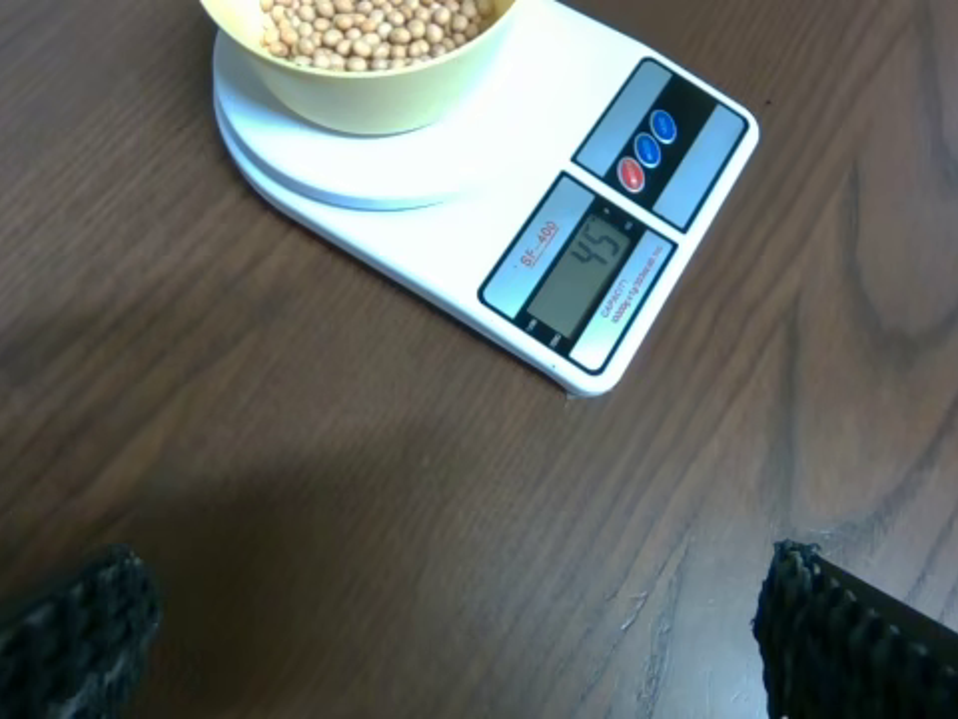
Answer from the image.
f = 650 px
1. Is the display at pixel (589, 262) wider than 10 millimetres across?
Yes
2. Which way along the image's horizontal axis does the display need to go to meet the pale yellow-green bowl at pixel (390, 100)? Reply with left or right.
Left
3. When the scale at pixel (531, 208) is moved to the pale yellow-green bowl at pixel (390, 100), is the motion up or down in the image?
Up
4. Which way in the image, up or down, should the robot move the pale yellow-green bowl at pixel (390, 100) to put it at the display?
Down
